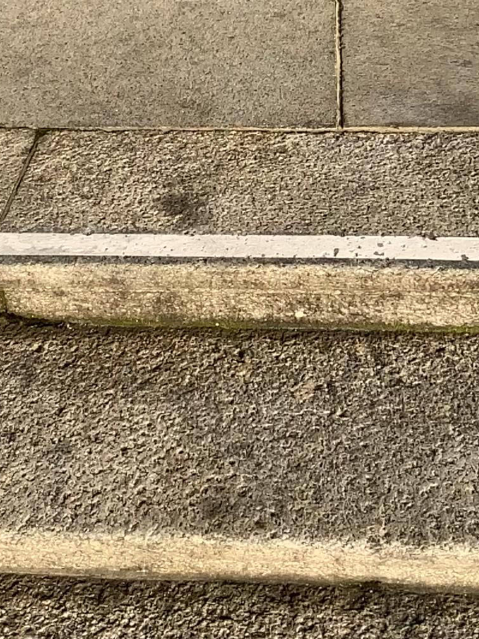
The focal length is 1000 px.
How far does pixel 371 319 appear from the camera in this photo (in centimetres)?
136

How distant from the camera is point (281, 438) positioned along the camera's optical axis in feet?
4.11

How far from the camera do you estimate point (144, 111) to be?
159 centimetres

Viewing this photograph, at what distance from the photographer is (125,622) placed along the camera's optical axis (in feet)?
4.04

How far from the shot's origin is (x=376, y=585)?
124cm

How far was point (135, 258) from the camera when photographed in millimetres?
1312

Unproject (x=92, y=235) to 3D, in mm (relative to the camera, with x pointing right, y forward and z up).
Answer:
(-194, 1325, 112)

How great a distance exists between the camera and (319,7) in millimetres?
1845

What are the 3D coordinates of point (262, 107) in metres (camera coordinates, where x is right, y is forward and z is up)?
(0.04, 1.58, 0.34)

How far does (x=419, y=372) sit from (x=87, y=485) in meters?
0.44

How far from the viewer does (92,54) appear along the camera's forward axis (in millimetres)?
1741

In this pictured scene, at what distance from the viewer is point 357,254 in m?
1.29

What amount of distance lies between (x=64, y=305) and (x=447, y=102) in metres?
0.69

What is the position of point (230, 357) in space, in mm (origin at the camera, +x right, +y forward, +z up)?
(-13, 1352, -50)
